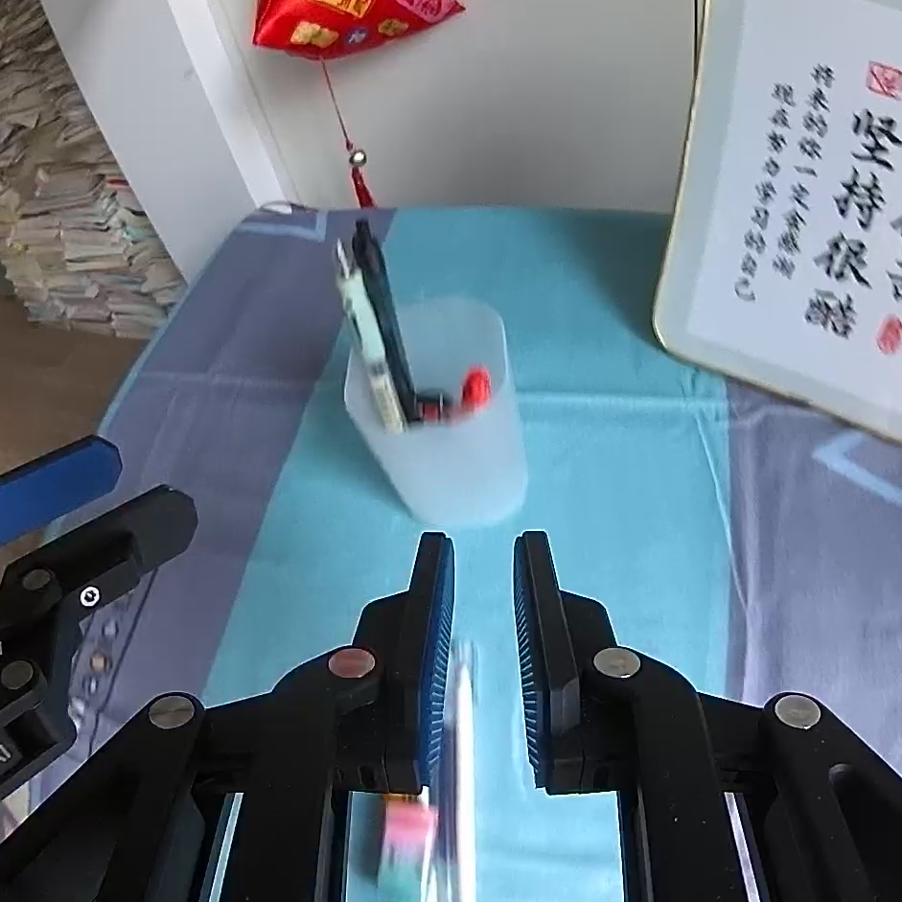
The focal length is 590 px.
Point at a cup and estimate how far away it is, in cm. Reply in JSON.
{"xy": [461, 471], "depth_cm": 25.3}
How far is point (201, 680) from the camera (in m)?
0.26
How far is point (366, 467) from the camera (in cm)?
33.0
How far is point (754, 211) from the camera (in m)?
0.28
